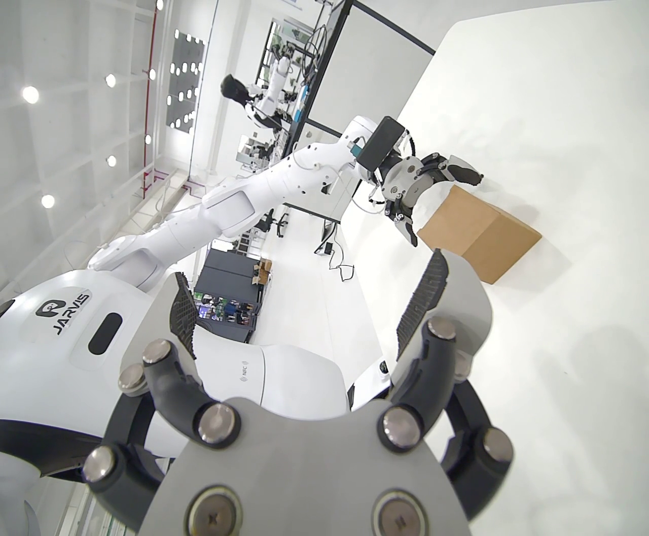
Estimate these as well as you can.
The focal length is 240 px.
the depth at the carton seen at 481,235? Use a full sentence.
The carton seen at 481,235 appears at a camera distance of 10.3 inches.

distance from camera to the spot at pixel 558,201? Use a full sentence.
In this image, the depth of the spot at pixel 558,201 is roughly 10.3 inches.

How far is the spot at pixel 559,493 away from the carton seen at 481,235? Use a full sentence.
Going straight from the spot at pixel 559,493 to the carton seen at 481,235 covers 10.1 inches.

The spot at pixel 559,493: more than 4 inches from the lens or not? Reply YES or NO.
YES.

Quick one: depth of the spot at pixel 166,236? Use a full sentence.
The estimated depth of the spot at pixel 166,236 from the camera is 20.0 inches.

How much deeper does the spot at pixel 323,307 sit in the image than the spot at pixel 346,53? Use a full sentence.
In this image, the spot at pixel 323,307 is behind the spot at pixel 346,53 by roughly 63.6 inches.

